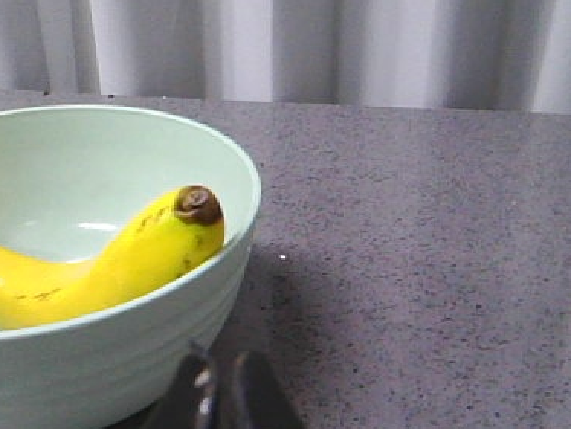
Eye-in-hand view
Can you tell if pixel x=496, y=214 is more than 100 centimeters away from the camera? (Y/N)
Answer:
N.
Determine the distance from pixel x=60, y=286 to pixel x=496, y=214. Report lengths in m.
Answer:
0.287
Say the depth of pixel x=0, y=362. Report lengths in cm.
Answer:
23.4
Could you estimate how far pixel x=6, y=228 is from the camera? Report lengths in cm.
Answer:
39.1
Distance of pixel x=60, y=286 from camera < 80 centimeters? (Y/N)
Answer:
Y.
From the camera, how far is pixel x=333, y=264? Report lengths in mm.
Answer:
436
